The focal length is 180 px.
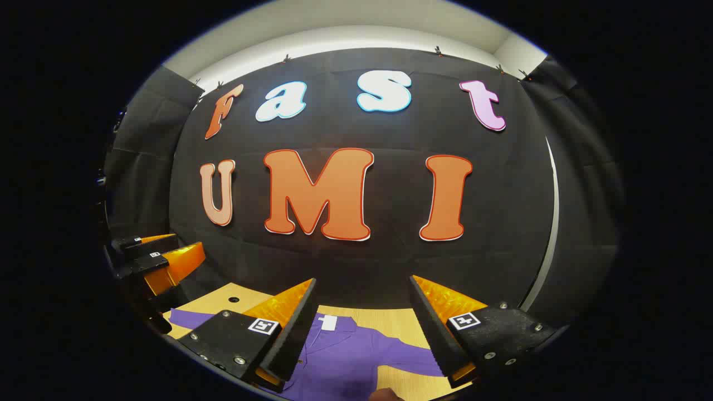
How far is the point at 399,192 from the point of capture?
0.503 metres

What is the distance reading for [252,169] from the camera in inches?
20.62

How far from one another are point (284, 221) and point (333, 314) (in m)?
0.459

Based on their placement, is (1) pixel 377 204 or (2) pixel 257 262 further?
(2) pixel 257 262

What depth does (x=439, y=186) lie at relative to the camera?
0.491 m

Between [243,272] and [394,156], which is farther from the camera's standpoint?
[243,272]

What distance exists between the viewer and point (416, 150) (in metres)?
0.478

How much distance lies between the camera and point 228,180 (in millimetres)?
534

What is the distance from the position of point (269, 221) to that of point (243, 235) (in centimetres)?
16.3

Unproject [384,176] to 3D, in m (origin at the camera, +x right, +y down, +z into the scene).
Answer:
(0.076, -0.094, 0.496)

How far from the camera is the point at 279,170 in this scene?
508 millimetres

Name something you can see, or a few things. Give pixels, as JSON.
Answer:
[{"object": "shirt", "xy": [356, 356]}]

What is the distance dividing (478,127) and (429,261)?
0.554 meters

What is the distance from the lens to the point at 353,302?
62.4 cm

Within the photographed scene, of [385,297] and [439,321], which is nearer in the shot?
[439,321]

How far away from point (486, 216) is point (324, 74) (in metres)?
0.819

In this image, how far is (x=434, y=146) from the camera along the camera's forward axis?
1.547 ft

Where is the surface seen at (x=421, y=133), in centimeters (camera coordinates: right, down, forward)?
(19.3, -24.7, 46.8)
